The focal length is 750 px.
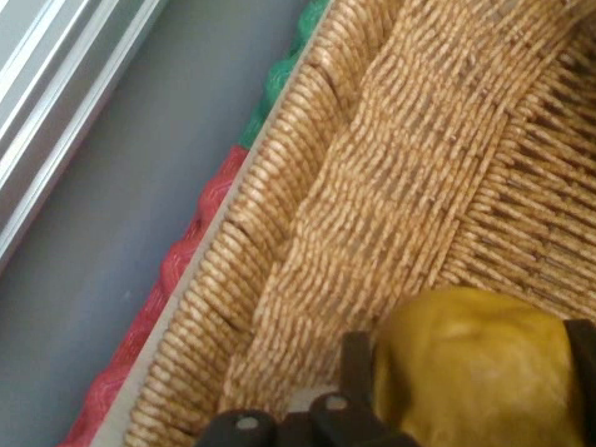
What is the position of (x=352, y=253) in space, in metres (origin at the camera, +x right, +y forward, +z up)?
(0.017, 0.229, -0.009)

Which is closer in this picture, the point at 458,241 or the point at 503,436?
the point at 503,436

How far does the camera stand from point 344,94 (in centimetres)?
21.6

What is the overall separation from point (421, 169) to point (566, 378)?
87 mm

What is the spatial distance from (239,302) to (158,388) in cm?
3.2

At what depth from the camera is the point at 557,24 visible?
0.818 ft

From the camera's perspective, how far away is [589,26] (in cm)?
25.0

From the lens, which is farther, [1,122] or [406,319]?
[1,122]

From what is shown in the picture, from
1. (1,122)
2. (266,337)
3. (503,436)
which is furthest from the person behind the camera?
(1,122)

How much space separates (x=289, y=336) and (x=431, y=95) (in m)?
0.088

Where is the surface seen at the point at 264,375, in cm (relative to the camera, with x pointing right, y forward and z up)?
(-0.9, 21.6, -4.3)

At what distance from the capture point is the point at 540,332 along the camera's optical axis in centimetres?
18.4

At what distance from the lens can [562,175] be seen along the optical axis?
24.1 centimetres

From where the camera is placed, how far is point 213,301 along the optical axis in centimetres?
19.4

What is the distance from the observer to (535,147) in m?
0.244

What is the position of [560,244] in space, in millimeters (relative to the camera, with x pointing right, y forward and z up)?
(82, 235, -7)

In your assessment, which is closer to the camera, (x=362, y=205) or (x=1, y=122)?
(x=362, y=205)

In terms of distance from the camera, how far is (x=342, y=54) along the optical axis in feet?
0.693

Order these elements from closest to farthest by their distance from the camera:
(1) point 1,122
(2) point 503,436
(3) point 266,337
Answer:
1. (2) point 503,436
2. (3) point 266,337
3. (1) point 1,122

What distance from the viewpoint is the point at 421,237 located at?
0.238 meters

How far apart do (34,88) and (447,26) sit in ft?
0.605

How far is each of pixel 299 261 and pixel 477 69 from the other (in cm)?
8.8
